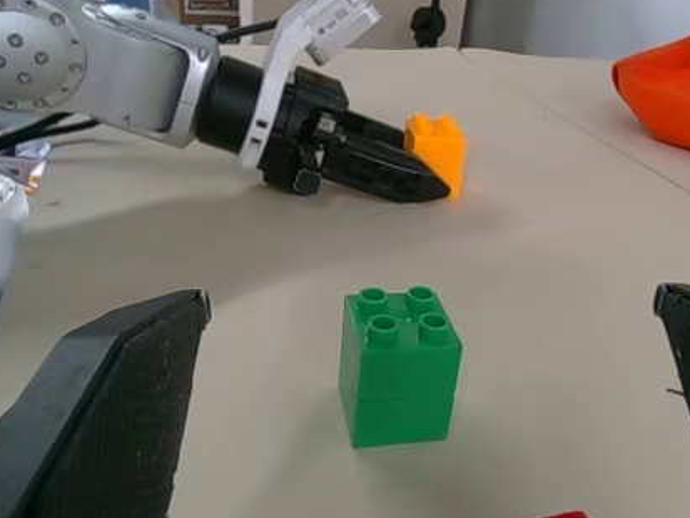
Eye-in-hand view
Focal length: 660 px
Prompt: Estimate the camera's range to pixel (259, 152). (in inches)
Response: Looks like 13.6 in.

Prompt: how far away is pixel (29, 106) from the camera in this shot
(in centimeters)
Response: It's roughly 30.8 cm from the lens.

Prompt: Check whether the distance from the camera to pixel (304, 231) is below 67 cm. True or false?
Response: True.

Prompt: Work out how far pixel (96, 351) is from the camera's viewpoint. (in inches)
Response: Somewhere near 3.0 in.

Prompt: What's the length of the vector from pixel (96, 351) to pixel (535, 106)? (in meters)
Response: Around 0.572 m.

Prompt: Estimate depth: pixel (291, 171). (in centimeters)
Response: Depth: 35.8 cm.

